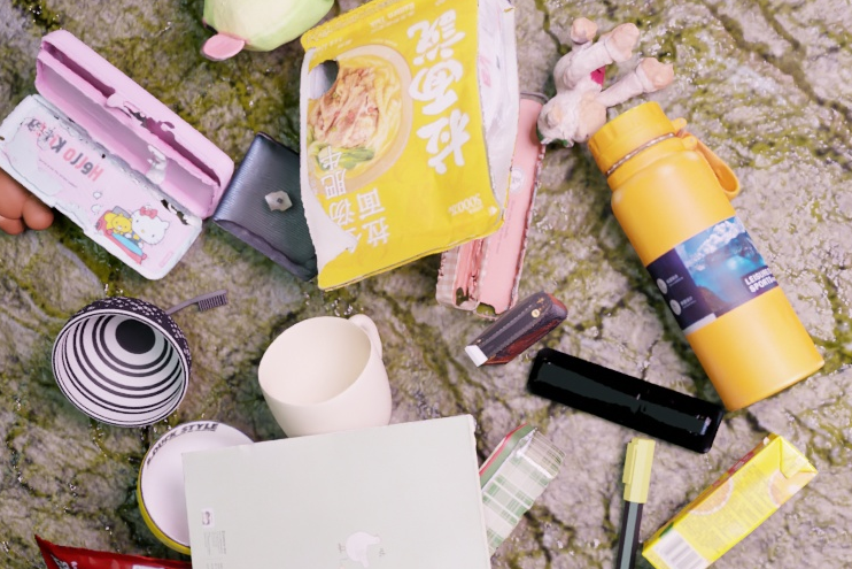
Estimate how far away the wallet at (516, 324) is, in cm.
81.1
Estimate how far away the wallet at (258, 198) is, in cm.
89.4
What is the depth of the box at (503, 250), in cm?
85.0
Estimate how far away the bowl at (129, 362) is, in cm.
94.5
